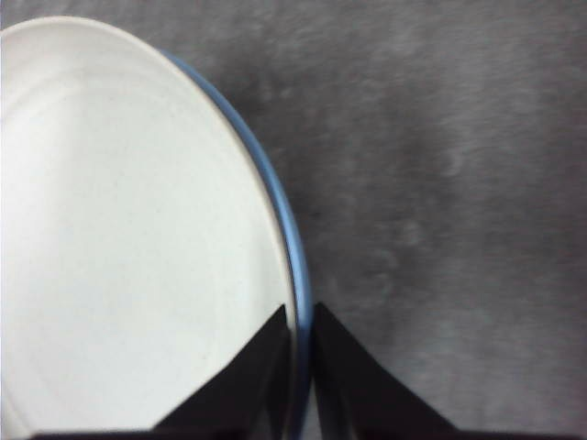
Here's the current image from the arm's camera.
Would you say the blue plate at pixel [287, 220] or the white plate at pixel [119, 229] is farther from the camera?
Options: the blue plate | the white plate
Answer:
the white plate
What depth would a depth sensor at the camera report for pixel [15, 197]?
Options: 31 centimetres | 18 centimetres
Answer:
18 centimetres
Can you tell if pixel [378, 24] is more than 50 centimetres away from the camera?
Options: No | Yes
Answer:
No
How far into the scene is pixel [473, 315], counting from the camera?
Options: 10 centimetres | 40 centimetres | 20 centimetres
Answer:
20 centimetres
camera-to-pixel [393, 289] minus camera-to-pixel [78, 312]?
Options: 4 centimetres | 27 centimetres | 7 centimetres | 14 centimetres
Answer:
4 centimetres
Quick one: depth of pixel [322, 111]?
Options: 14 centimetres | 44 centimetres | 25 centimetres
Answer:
25 centimetres
